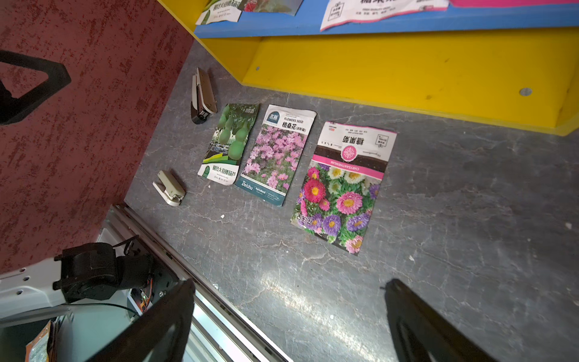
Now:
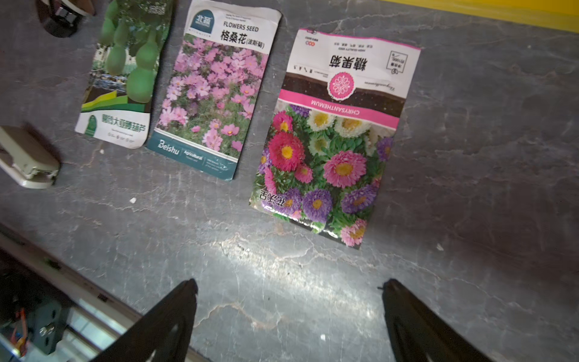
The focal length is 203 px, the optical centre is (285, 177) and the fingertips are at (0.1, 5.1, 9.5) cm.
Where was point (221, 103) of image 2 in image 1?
[279, 161]
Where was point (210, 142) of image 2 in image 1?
[271, 183]
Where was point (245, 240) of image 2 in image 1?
[286, 245]
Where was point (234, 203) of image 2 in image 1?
[281, 221]
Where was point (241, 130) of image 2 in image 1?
[289, 177]
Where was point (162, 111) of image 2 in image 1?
[246, 165]
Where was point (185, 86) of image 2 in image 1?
[260, 151]
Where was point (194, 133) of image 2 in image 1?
[262, 177]
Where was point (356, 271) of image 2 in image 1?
[355, 271]
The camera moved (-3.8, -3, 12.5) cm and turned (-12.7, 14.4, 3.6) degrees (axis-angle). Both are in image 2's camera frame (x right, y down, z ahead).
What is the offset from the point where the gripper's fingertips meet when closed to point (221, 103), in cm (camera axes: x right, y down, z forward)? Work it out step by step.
Same point in image 1: (279, 161)
Lens distortion: small, but non-square pixels can throw off triangulation
Depth ≈ 21.7 cm
Right of the camera ≈ -6.9 cm
Down from the camera ≈ -7.3 cm
From the fingertips = (right, down, depth) - fingertips = (-6.9, -7.3, 21.7) - (0.1, 5.1, 9.5) = (-7.0, -12.4, 12.2) cm
Between the fingers? no
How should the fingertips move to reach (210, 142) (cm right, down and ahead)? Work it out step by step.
Same point in image 1: (271, 183)
Lens distortion: small
Without the rotation = (271, 183) rotated by (12.7, -14.4, -3.6) degrees = (216, 139)
Shift in x = 216 - 210 = 6 px, too small to triangulate
Depth ≈ 21.6 cm
Right of the camera ≈ -8.0 cm
Down from the camera ≈ -3.5 cm
From the fingertips = (right, down, depth) - fingertips = (-8.0, -3.5, 21.6) - (0.1, 5.1, 9.5) = (-8.1, -8.6, 12.1) cm
Between the fingers? no
